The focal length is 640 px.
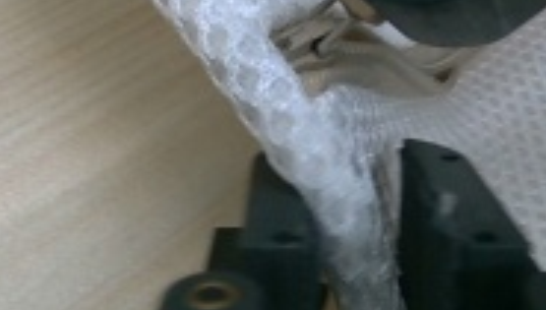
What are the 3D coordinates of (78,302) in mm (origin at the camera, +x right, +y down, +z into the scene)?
(-34, 26, 113)

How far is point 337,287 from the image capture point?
0.295 feet

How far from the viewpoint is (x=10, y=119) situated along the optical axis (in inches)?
4.75

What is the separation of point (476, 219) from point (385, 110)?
47 mm

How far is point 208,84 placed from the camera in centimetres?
13.7

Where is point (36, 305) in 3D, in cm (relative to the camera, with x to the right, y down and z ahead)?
(-4.0, 2.6, 11.0)

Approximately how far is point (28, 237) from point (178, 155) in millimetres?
32

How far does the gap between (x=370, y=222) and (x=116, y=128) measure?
6.0 centimetres

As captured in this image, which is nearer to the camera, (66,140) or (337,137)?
(337,137)

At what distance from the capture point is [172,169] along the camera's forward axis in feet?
0.417

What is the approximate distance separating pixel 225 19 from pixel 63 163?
0.173 ft

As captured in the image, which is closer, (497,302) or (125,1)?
(497,302)

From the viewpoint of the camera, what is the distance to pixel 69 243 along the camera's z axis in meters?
0.116

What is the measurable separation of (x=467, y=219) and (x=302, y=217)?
2.0 cm

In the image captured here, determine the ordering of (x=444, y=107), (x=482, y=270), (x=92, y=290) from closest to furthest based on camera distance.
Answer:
(x=482, y=270) → (x=92, y=290) → (x=444, y=107)

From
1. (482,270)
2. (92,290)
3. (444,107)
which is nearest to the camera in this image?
(482,270)

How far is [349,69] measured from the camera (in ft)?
0.398

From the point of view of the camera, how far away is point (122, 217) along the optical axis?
0.396 feet

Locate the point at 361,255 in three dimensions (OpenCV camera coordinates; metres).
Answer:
(0.012, 0.014, 0.087)

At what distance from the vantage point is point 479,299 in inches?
2.87

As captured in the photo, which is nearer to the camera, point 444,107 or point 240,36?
point 240,36

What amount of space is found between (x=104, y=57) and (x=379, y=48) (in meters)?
0.055

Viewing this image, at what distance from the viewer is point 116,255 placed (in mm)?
118
